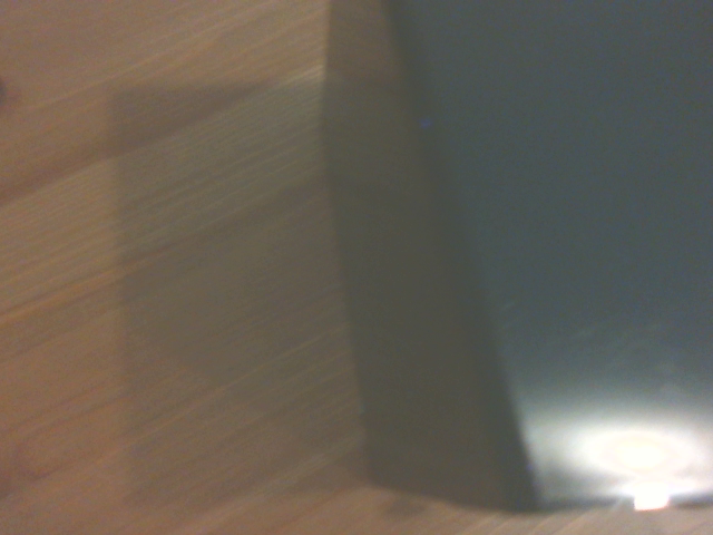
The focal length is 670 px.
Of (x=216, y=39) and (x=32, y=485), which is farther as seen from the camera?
(x=216, y=39)

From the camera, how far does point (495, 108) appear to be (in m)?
0.141

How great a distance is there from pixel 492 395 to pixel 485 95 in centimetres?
6.2

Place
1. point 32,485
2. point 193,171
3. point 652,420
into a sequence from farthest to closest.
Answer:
point 193,171 > point 32,485 > point 652,420

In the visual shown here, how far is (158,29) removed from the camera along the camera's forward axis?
0.988ft

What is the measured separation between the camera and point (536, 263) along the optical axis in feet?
0.425

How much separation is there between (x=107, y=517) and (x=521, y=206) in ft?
0.645

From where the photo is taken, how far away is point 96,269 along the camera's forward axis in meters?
0.271

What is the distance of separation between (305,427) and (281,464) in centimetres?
1.6

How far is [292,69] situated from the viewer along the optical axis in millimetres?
303

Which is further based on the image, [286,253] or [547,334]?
[286,253]

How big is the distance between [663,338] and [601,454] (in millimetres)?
25

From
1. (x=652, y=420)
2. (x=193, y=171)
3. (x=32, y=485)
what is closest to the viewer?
(x=652, y=420)

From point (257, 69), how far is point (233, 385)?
14.0 cm

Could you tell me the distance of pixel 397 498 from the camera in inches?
10.24

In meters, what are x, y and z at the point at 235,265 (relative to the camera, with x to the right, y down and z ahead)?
(-0.048, -0.004, 0.277)

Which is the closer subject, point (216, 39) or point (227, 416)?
point (227, 416)

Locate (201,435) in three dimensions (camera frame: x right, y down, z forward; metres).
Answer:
(-0.058, 0.061, 0.259)

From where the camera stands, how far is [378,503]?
0.259 m

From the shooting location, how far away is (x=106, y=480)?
0.824 feet

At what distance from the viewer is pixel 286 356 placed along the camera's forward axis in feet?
0.885

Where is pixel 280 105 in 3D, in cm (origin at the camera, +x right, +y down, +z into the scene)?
(-3.2, -7.5, 29.8)

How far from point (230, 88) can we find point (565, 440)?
0.229 meters
